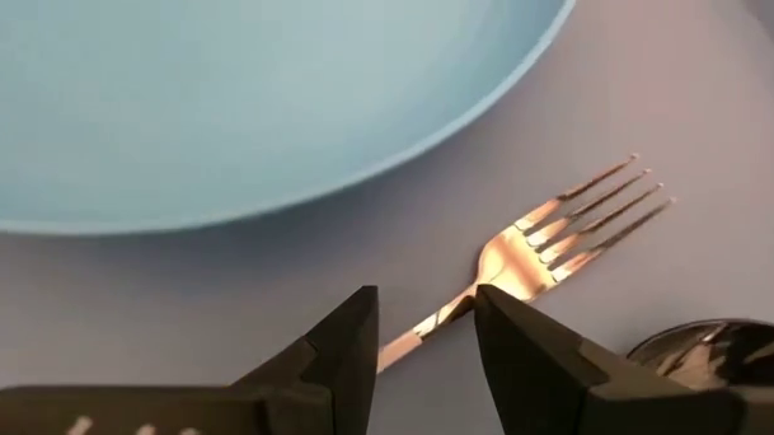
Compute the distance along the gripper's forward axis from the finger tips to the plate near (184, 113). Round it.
I'd say 1 inch.

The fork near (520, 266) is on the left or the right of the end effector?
For the fork near (520, 266), it's right.

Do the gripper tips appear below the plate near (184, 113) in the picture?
Yes.

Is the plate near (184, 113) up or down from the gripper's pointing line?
Move the gripper up.

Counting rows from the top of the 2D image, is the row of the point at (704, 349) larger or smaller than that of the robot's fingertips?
The row number is larger for the point at (704, 349).

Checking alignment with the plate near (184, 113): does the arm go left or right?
Should be left.

